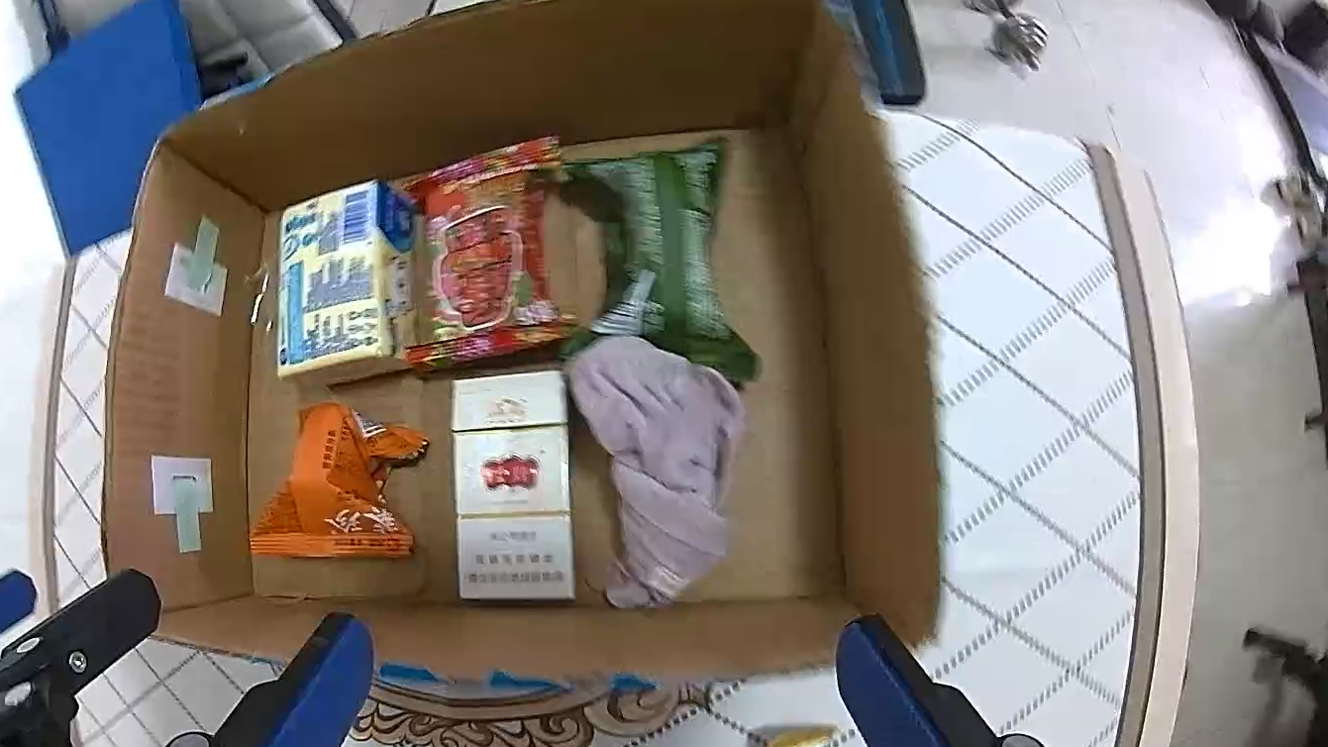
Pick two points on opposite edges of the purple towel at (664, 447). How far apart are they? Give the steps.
Actual size ≈ 9.5 cm
Endpoints: (646, 342), (688, 583)
Size in the image = √((688 − 646)² + (583 − 342)²) = 245 px
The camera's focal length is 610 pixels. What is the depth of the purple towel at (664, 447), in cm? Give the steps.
Depth = focal length × actual size / size in the image = 610 × 9.5 / 245 = 23.7 cm
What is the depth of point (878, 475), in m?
0.210
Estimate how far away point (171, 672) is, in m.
0.329
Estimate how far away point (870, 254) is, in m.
0.200
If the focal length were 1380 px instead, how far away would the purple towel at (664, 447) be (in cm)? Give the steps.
Depth = focal length × actual size / size in the image = 1380 × 9.5 / 245 = 53.5 cm
